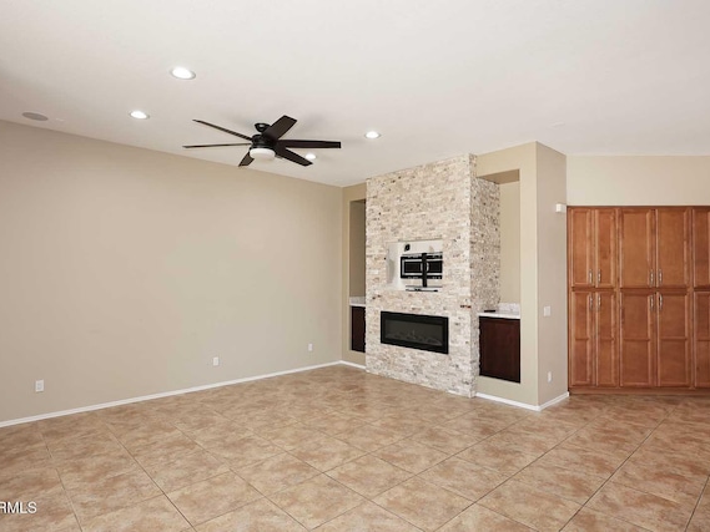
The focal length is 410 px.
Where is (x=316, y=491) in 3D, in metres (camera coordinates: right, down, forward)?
(-0.29, 1.66, 2.98)

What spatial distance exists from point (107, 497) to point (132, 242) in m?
3.13

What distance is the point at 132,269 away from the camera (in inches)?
199

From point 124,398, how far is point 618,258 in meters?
6.62

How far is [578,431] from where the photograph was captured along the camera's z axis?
4.20 m

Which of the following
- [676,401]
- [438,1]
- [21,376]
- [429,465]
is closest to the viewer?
[438,1]

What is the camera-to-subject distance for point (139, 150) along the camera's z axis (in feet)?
16.9

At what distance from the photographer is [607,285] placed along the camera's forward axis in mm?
5512

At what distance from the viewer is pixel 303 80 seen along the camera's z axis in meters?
3.37

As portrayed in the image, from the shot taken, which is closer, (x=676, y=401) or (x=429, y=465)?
(x=429, y=465)

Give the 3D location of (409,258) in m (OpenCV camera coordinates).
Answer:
(0.83, -0.11, 6.20)

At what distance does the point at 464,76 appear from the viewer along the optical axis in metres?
3.30

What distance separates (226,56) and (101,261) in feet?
10.4

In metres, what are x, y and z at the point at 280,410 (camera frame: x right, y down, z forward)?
(-0.88, 1.70, 4.76)

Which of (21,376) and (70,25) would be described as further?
(21,376)

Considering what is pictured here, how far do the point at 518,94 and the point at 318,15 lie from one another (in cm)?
200

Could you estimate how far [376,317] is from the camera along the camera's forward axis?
21.6 ft

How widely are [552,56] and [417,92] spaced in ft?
3.50

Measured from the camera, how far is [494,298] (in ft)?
19.1

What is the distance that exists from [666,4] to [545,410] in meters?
4.08

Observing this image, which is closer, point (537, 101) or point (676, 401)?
point (537, 101)

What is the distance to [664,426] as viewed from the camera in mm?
4364

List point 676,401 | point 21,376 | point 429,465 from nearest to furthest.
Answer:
point 429,465 < point 21,376 < point 676,401
